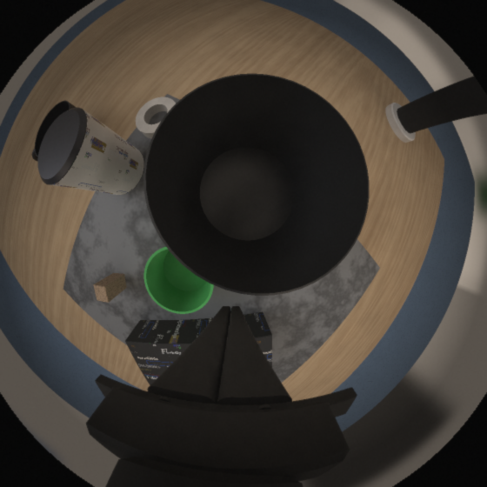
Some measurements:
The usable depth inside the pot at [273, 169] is 10.5 cm.
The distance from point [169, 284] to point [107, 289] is 7.9 cm.
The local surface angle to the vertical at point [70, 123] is 90°.
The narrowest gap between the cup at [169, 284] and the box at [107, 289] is 5.9 cm.
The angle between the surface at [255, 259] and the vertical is 12°.
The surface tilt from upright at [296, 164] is 15°.
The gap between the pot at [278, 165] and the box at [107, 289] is 12.6 cm.
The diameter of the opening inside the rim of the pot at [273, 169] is 15.0 cm.
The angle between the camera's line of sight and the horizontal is 79°.
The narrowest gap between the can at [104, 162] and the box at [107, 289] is 10.6 cm.
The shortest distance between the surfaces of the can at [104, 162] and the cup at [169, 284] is 8.6 cm.
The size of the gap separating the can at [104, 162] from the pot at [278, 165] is 5.8 cm.
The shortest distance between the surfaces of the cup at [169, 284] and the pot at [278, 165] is 1.2 cm.
